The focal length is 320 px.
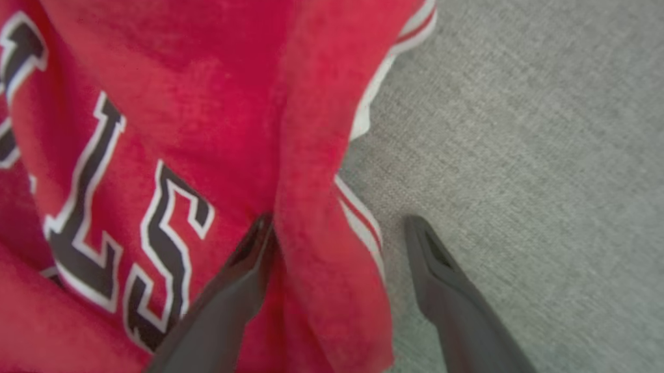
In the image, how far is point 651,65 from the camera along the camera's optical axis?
91mm

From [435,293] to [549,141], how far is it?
0.056 m

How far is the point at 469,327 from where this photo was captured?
0.066 metres

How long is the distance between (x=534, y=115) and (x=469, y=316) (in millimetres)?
61

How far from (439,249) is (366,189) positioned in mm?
27

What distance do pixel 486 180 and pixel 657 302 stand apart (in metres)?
0.065

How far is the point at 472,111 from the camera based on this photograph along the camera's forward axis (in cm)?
9.4

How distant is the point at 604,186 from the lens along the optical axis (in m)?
0.092

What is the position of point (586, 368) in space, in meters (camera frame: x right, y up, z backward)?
(0.078, -0.056, -0.094)

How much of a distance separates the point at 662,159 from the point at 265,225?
0.119 m

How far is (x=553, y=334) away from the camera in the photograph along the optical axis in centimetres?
9.4

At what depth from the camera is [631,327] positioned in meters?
0.093

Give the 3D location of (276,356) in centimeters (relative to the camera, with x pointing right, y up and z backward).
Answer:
(-1.8, -5.4, -9.8)

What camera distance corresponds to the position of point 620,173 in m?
0.092

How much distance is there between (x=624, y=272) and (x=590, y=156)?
0.119 ft

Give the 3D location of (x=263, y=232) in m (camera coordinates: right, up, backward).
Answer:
(-0.021, -0.014, -0.094)

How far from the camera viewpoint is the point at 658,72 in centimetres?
9.1

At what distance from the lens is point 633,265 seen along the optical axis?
0.092 meters
